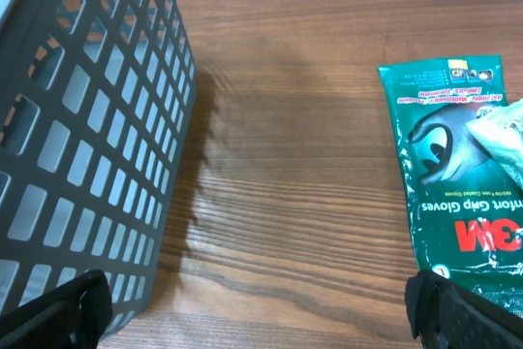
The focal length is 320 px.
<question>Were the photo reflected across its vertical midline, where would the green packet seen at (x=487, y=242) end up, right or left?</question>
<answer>left</answer>
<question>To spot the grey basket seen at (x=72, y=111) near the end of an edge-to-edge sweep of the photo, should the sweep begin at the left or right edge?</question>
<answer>right</answer>
